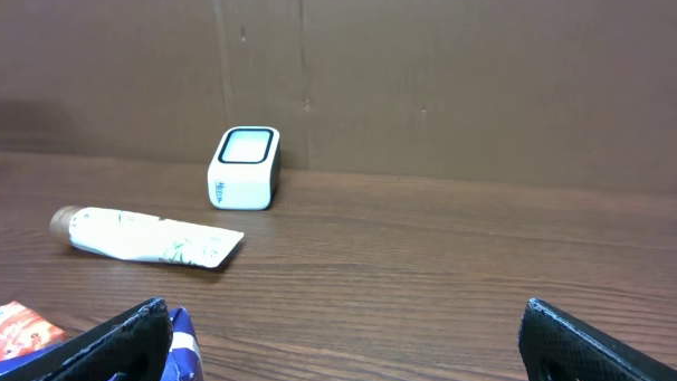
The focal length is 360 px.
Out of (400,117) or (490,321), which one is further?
(400,117)

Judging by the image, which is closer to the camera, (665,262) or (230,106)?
(665,262)

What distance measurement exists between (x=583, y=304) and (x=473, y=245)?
129mm

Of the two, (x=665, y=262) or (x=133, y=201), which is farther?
(x=133, y=201)

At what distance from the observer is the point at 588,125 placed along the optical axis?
0.551m

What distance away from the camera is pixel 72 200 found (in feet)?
1.832

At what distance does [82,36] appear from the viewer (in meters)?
0.637

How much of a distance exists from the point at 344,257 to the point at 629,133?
48.5 cm

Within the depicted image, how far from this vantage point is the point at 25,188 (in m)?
0.601

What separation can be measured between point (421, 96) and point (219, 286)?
409 millimetres

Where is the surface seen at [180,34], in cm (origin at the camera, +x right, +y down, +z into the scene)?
(-26.4, -26.2, 60.3)

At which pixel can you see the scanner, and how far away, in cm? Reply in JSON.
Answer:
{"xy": [245, 167], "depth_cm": 51.3}

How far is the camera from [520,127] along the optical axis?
0.570 meters

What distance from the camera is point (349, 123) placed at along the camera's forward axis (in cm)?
61.6

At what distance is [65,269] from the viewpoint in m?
0.407

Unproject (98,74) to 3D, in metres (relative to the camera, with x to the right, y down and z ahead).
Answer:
(-0.439, -0.213, 0.662)

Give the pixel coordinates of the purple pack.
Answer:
(180,344)

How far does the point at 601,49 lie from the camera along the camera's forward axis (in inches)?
19.93

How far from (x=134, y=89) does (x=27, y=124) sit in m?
0.274
